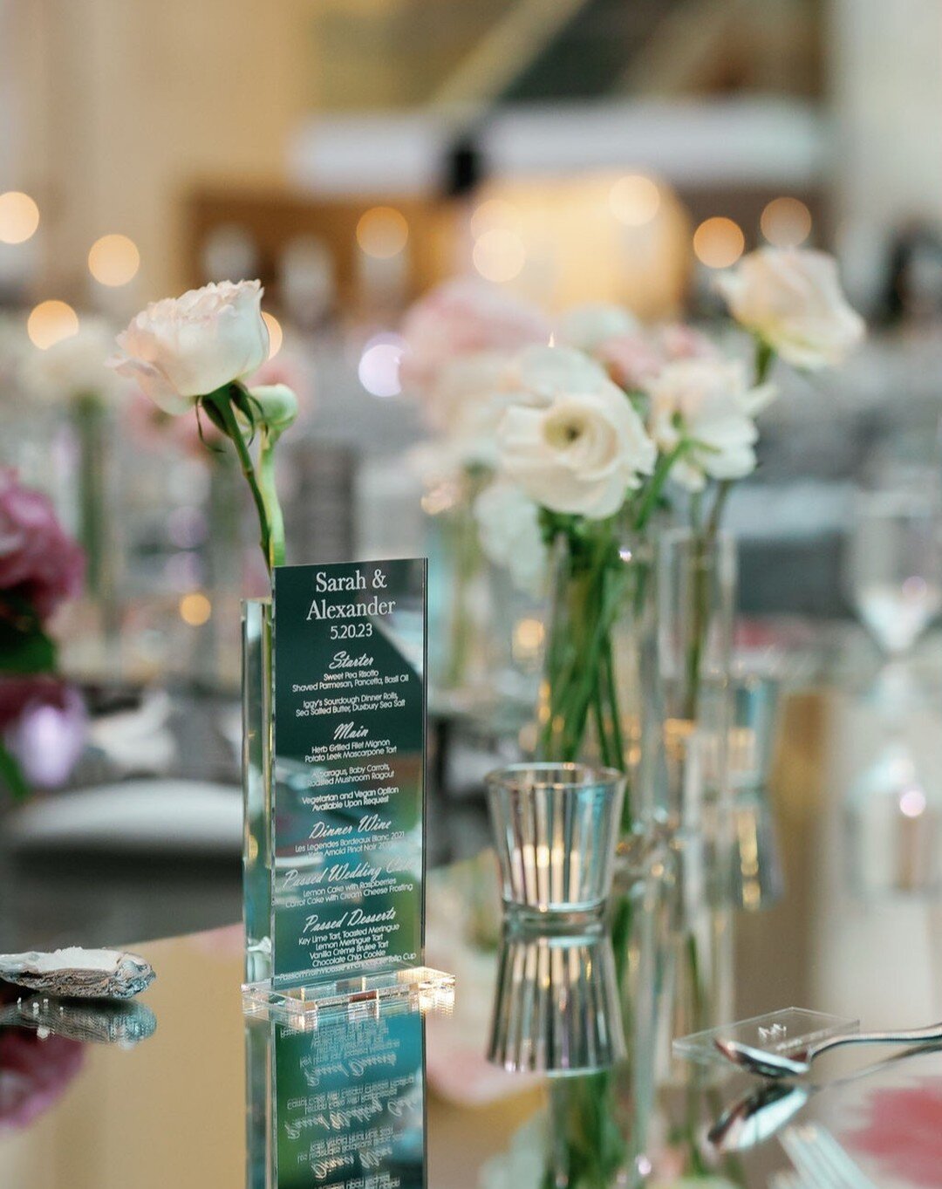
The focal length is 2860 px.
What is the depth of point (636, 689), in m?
1.660
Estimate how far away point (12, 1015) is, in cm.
126.9
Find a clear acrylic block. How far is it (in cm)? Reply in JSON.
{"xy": [350, 995], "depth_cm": 129.0}
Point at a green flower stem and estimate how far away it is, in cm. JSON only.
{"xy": [246, 466], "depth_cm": 131.1}
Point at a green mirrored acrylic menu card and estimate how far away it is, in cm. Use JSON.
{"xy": [336, 785], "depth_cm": 128.9}
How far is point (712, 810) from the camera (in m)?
1.715
